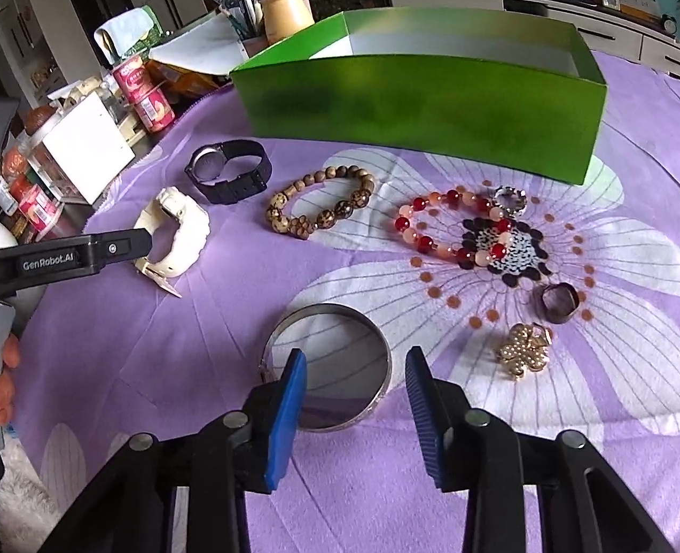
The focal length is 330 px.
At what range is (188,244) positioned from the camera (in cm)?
19.3

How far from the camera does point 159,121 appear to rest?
40.1cm

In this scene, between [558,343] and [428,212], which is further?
[428,212]

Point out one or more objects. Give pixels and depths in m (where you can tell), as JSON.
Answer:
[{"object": "red bead bracelet", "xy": [447, 227]}, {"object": "dark ring", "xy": [557, 302]}, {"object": "black watch", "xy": [228, 169], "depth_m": 0.263}, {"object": "brown bead bracelet", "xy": [320, 198]}, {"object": "gold charm", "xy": [522, 350], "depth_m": 0.113}, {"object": "purple flowered cloth", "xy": [629, 460]}]

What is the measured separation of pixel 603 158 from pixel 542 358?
0.18 meters

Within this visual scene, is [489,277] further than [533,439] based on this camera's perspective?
Yes

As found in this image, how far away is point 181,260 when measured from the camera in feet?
0.63

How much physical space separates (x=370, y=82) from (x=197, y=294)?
17.2 cm

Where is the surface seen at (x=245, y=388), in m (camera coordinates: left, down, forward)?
(0.045, 0.053, 0.145)

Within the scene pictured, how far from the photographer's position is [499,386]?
11.9 cm

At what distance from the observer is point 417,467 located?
0.358 feet

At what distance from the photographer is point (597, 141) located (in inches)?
7.39

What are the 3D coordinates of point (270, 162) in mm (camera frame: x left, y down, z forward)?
(53, -85, 234)

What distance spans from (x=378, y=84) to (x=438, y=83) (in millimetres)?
40

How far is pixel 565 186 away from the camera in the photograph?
0.556 ft

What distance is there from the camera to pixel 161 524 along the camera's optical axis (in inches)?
1.84

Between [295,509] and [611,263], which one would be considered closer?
[295,509]

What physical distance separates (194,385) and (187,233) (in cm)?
9.4
